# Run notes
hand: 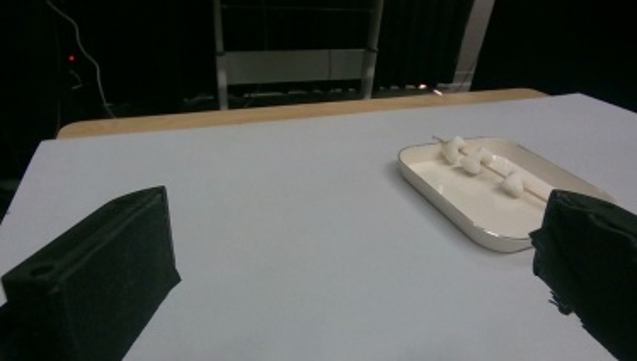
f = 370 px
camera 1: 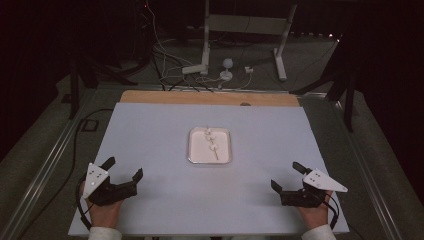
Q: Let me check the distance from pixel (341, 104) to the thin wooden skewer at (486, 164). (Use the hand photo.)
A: 259 mm
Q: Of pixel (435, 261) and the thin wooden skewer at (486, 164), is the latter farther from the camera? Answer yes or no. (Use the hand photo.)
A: yes
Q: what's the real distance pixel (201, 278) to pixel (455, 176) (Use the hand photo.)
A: 256 mm
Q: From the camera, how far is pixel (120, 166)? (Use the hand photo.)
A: 345 mm
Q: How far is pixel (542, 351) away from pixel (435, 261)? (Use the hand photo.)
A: 82 mm
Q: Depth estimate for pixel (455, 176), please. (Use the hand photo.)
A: 366 mm
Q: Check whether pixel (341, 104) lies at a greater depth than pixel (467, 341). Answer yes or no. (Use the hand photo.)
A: yes
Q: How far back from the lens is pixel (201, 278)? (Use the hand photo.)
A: 235 mm
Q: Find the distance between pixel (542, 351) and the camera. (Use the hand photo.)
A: 205 mm
